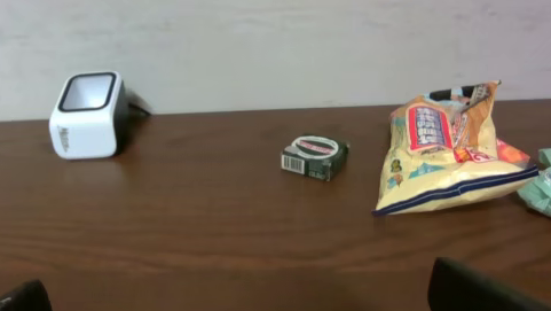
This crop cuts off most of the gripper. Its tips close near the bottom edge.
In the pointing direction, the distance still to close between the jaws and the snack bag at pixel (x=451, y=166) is 24.6 centimeters.
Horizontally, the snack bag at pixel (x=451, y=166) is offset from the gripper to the right.
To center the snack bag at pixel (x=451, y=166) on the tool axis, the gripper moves 21.0 centimeters right and 7.4 centimeters down.
